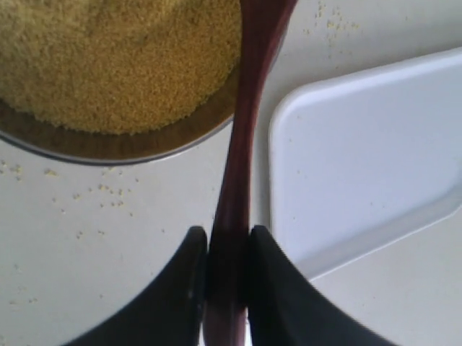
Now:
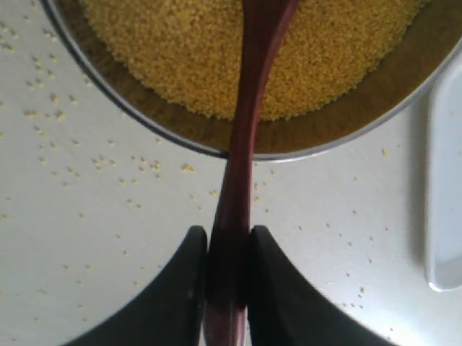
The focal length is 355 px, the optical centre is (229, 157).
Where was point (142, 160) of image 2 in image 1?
[2, 163]
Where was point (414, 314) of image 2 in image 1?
hidden
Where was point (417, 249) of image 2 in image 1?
hidden
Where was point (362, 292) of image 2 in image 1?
hidden
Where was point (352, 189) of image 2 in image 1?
[210, 198]
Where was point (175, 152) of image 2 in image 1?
[37, 157]
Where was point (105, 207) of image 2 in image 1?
out of view
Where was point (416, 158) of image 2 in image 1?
[262, 174]
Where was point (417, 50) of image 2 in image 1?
[232, 91]
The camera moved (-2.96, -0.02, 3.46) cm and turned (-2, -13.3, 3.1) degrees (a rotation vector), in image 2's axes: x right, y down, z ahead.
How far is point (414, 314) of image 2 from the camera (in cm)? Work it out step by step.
In image 1: hidden, so can't triangulate
Depth ≈ 30.1 cm
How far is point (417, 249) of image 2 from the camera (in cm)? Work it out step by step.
In image 1: hidden, so can't triangulate
Depth ≈ 26.6 cm
